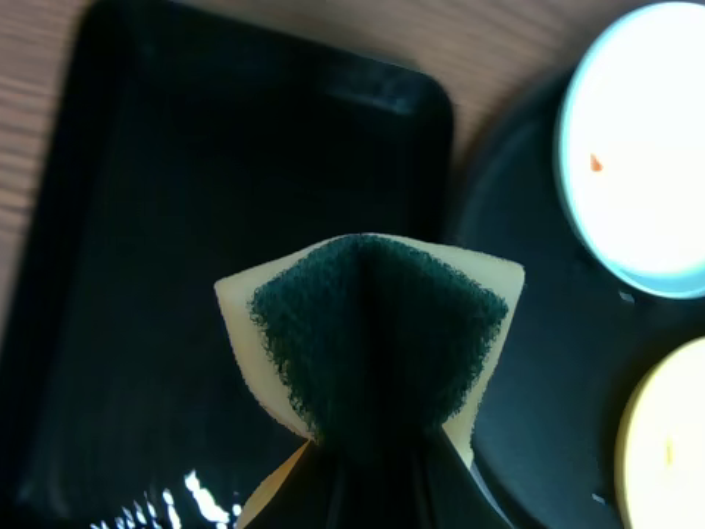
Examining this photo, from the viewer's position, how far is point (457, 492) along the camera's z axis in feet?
0.20

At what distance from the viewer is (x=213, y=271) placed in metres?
0.26

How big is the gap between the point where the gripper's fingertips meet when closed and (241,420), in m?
0.18

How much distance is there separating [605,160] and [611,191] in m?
0.02

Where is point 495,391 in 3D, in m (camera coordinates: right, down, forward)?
(0.087, 0.077, 0.286)

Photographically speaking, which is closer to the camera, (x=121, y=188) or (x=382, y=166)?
(x=121, y=188)

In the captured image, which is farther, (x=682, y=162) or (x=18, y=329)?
(x=682, y=162)

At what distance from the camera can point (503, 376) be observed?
0.29m

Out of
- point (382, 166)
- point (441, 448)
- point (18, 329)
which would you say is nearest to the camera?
point (441, 448)

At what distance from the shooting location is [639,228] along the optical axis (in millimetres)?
307

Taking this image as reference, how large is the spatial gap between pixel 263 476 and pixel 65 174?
18.1 cm

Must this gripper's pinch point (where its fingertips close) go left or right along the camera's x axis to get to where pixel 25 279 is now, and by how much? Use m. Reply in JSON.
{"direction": "left", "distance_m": 0.144}

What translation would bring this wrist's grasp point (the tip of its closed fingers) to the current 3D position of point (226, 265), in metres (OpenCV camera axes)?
(-0.072, -0.033, 0.168)

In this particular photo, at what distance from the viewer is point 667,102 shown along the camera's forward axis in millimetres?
309

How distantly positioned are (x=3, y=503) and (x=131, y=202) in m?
0.15

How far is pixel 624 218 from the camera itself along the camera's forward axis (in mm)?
304

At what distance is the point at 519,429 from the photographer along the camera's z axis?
0.29m

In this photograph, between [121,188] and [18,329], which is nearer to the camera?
[18,329]

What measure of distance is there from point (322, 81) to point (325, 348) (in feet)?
0.75

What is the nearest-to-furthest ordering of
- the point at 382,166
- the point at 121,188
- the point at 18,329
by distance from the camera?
the point at 18,329 < the point at 121,188 < the point at 382,166

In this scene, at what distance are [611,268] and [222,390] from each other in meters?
0.25

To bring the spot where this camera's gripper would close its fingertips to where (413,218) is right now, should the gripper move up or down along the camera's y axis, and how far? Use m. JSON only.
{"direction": "up", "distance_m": 0.061}

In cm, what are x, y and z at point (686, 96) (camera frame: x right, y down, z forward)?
(22.8, -11.5, 31.0)

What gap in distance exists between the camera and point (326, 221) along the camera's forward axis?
0.28m

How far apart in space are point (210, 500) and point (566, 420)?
215mm

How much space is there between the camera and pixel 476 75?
0.31m

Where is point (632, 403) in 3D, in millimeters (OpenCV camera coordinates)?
(183, 91, 300)
